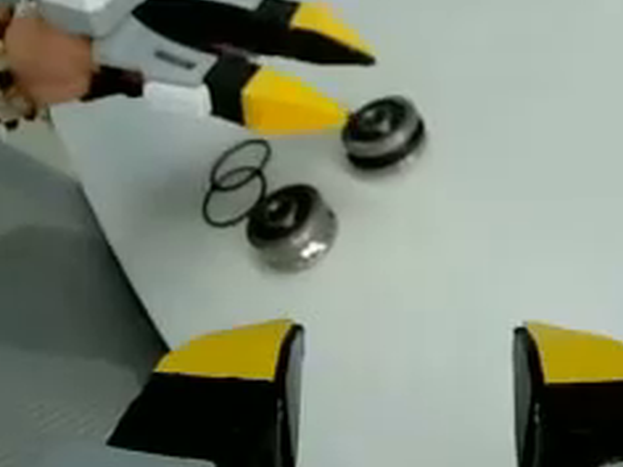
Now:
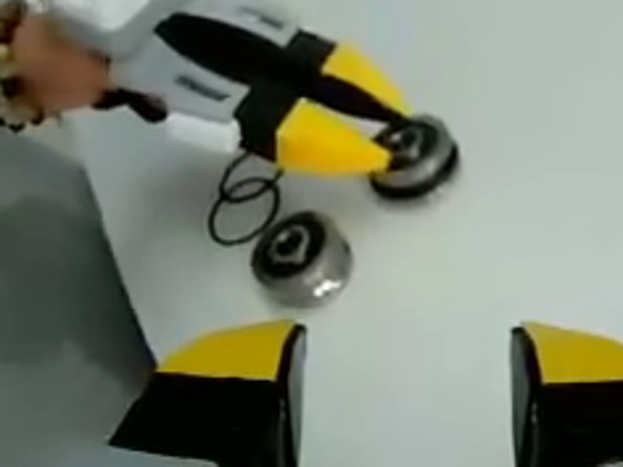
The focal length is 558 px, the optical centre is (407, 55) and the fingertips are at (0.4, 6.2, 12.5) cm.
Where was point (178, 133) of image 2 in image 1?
[156, 104]
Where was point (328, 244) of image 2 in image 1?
[314, 211]
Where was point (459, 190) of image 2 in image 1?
[428, 160]
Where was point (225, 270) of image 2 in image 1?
[219, 251]
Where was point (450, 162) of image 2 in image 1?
[417, 134]
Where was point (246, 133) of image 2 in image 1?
[215, 98]
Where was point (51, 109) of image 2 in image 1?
[42, 103]
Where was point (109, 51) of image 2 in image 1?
[91, 31]
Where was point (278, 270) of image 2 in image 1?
[269, 234]
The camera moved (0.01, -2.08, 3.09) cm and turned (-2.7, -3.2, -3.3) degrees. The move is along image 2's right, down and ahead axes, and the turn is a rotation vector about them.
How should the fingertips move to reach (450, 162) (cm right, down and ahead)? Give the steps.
Same point in image 1: (417, 134)
Lens distortion: small
With the camera's turn undone = (417, 134) rotated by (2.7, 3.2, 3.3) degrees = (444, 109)
Disparity in y = 109 - 162 = -53 px
Pixels from centre = 109 - 55 = 54 px
Depth = (focal length · move down - pixels from centre · move ahead) / disparity = (558 · (-2.08) - 54 · 3.09) / (-53) = (-1160.64 - 166.86) / (-53) = -1327.5 / (-53) = 25.0 cm
Right of the camera = (x - centre x) · depth / focal length = (450 - 407) · 25.0 / 558 = 1.9 cm
Down from the camera = (y - centre y) · depth / focal length = (162 - 55) · 25.0 / 558 = 4.8 cm
Offset = (right, down, depth) - fingertips = (1.9, 4.8, 25.0) - (0.4, 6.2, 12.5) = (1.5, -1.4, 12.5) cm
Is that point where the fingertips would close? no
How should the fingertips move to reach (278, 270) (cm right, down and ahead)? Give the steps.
Same point in image 1: (269, 234)
Lens distortion: noticeable, but triangulation still works here
With the camera's turn undone = (269, 234) rotated by (2.7, 3.2, 3.3) degrees = (294, 196)
Disparity in y = 196 - 270 = -74 px
Pixels from centre = 196 - 55 = 141 px
Depth = (focal length · move down - pixels from centre · move ahead) / disparity = (558 · (-2.08) - 141 · 3.09) / (-74) = (-1160.64 - 435.69) / (-74) = -1596.33 / (-74) = 21.6 cm
Right of the camera ≈ -5.4 cm
Down from the camera ≈ 9.0 cm
Offset = (right, down, depth) - fingertips = (-5.4, 9.0, 21.6) - (0.4, 6.2, 12.5) = (-5.8, 2.8, 9.1) cm
Is that point where the fingertips would close? no
